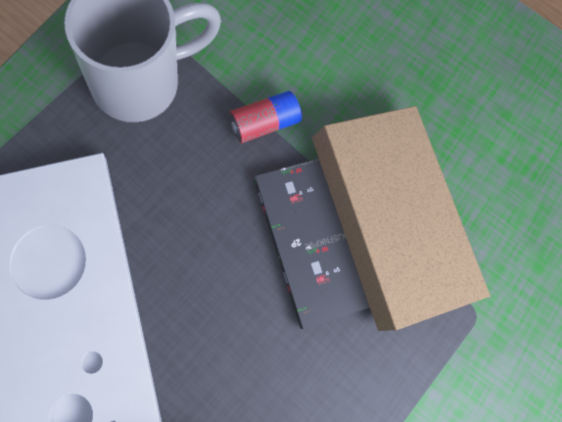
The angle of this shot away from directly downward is 14 deg.
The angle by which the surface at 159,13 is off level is 90 deg.
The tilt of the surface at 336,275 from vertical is 90 deg.
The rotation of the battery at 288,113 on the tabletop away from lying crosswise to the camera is 23 deg.
